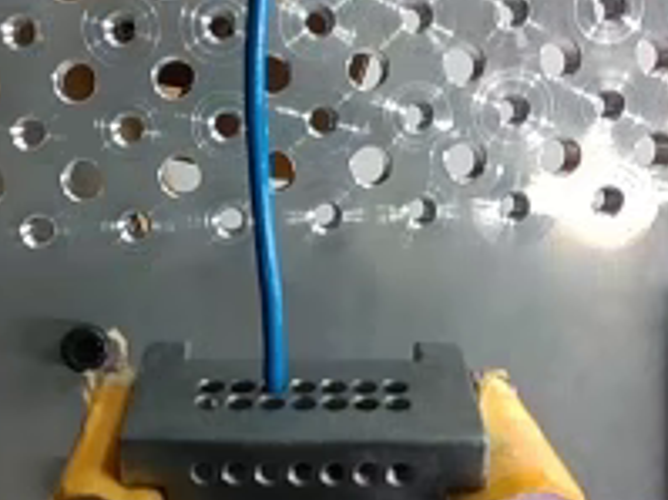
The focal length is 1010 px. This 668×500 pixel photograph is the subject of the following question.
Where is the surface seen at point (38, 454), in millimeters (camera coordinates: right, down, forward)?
(-63, 44, 212)

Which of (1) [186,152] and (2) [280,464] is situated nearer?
(2) [280,464]

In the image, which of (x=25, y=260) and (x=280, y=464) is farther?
(x=25, y=260)

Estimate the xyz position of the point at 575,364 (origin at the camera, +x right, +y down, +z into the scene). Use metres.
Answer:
(0.052, 0.025, 0.222)

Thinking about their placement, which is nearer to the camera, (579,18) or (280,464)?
(280,464)

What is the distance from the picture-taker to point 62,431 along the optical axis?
8.33 inches

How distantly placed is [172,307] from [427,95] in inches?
2.73

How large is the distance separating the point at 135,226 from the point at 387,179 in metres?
0.054

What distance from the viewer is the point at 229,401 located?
11.7cm

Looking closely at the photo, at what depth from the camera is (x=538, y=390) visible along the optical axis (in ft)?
0.728

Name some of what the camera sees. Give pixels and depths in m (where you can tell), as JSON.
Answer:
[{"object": "cable", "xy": [260, 95]}, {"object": "connector", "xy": [303, 424], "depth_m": 0.112}]

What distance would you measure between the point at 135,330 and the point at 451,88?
8.3 centimetres

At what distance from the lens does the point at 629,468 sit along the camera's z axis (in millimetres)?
226

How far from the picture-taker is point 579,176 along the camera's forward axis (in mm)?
217

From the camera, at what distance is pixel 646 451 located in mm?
226

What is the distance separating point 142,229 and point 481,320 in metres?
0.075

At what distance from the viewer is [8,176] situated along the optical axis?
205 mm

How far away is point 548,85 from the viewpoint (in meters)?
0.214
